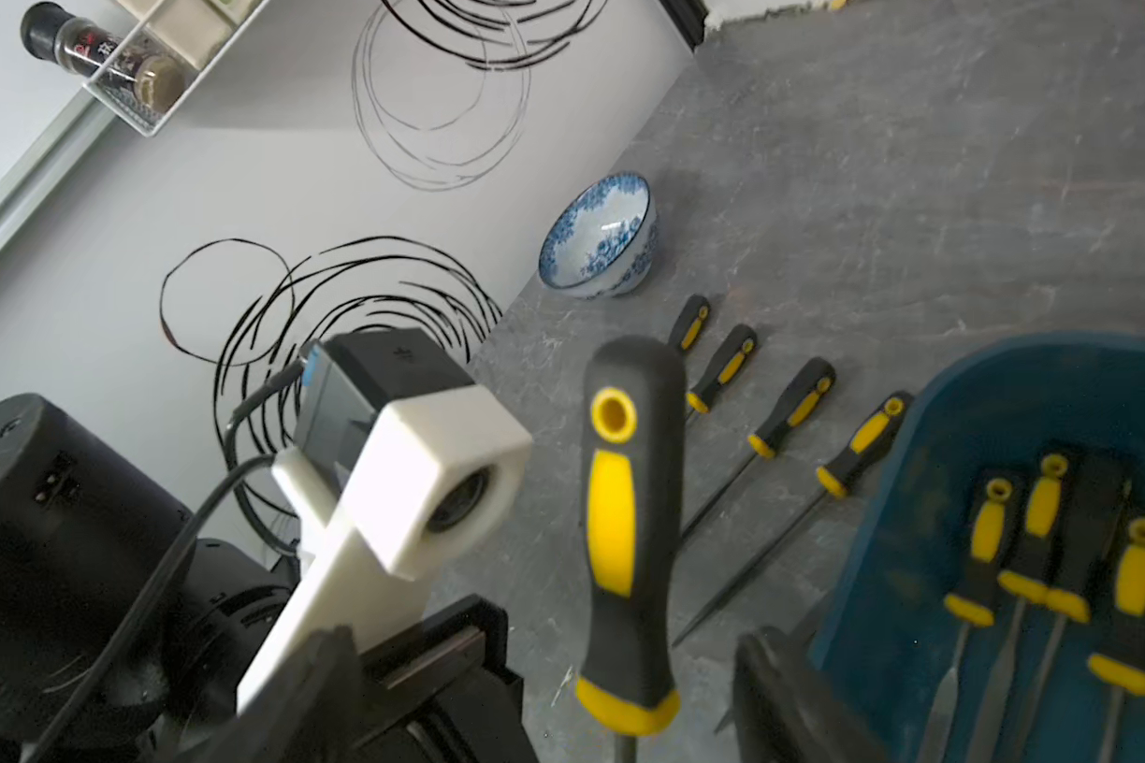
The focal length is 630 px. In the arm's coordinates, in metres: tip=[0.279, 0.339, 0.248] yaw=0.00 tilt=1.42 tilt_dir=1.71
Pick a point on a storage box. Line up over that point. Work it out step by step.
Storage box: pixel (1025, 365)
Going straight down, the gripper lands at: (657, 720)
Gap right in the image ~ 0.093 m
Gap up in the image ~ 0.138 m
Image right, in the arm's axes = (cos(yaw), sin(yaw)) = (cos(0.00), sin(0.00)) = (1.000, 0.000)
Image up, in the arm's axes = (-sin(yaw), cos(yaw)) = (0.000, 1.000)
Move = gap right * image right + gap up * image up = 0.093 * (1.000, 0.000) + 0.138 * (0.000, 1.000) = (0.093, 0.138) m
Goal = tip + move = (0.279, 0.339) + (0.093, 0.138) = (0.372, 0.477) m
Length of the move = sqrt(0.093**2 + 0.138**2) = 0.166 m
Lined up before moving (within 0.02 m)? 0.166 >= 0.02, so no
